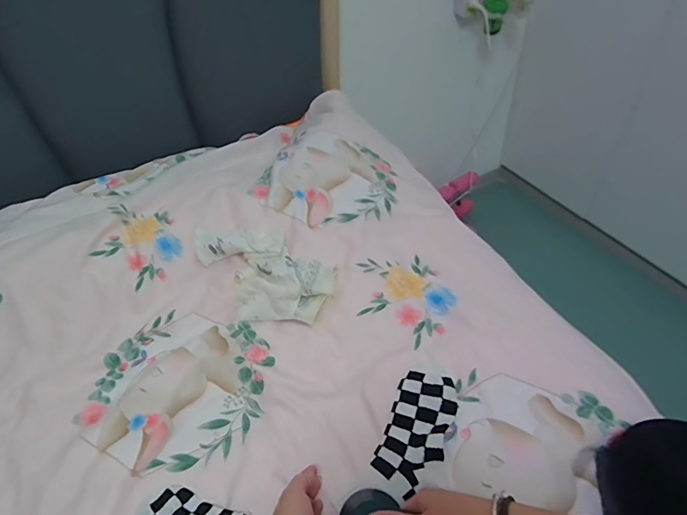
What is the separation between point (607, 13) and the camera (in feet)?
3.807

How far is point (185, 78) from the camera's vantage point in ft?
3.177

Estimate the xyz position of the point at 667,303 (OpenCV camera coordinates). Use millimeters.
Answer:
(1027, 153, 1435)

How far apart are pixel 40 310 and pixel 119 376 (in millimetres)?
175

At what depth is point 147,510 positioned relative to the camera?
485mm

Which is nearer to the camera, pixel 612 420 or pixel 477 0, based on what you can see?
pixel 612 420

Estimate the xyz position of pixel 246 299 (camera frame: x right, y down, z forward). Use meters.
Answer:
(-0.156, 0.068, 0.678)

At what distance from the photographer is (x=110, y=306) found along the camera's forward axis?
69.9 centimetres

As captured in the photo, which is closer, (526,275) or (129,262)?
(129,262)

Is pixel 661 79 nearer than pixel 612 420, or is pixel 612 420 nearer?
pixel 612 420

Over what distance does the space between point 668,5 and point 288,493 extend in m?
1.259

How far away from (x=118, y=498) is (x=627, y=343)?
5.645ft

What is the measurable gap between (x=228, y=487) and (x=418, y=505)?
243 millimetres

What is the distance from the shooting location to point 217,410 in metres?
0.591

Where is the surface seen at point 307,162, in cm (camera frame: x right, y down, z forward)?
(-7.2, -17.9, 83.7)

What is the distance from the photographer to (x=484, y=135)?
1.689 meters

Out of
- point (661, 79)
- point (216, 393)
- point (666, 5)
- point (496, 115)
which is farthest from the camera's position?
point (496, 115)

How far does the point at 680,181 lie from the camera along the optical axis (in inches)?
48.93

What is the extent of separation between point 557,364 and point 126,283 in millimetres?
674

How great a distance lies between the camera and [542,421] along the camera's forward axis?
547 mm

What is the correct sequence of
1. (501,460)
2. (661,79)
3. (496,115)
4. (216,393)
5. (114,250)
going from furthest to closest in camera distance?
(496,115)
(661,79)
(114,250)
(216,393)
(501,460)

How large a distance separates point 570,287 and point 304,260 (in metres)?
1.375

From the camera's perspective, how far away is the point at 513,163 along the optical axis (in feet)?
5.525
